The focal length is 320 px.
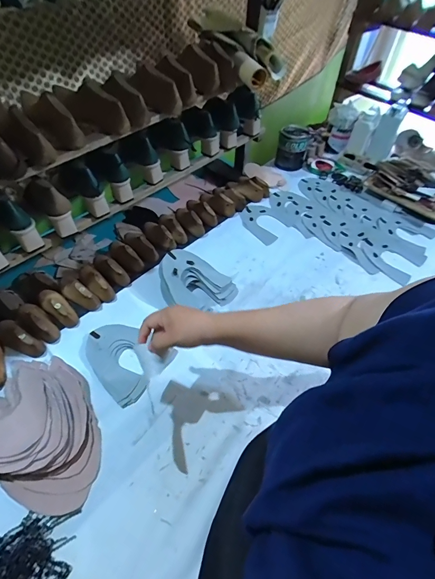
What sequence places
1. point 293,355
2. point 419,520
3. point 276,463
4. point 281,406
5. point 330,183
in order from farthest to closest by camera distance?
point 330,183, point 281,406, point 293,355, point 276,463, point 419,520

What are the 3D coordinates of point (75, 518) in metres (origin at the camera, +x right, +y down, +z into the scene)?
(-0.243, 0.393, 0.548)

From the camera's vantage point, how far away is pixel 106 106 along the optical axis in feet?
2.338

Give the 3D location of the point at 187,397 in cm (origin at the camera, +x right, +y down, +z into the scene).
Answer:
(-6.4, 23.0, 67.9)

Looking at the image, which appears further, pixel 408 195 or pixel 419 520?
pixel 408 195

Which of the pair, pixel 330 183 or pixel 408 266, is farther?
pixel 330 183

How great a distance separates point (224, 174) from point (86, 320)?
0.863m

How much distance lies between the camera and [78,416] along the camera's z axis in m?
0.617

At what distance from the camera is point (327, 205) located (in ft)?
3.503

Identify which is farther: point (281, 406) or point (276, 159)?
point (276, 159)

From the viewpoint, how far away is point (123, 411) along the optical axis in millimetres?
656

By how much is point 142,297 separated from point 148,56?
0.815 m

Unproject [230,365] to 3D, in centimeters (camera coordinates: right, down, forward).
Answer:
(3.1, 17.4, 73.4)

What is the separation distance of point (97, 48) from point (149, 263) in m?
0.650

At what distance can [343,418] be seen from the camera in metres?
0.265

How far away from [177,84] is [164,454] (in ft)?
2.787

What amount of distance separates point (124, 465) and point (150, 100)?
33.59 inches

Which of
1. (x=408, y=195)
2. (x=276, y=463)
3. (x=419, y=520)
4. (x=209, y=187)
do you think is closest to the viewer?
(x=419, y=520)

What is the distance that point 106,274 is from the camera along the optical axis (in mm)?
837

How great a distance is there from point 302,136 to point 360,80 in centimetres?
52.6

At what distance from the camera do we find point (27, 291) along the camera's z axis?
956 millimetres

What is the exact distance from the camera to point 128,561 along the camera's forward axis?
51.9cm

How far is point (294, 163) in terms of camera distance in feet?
3.869
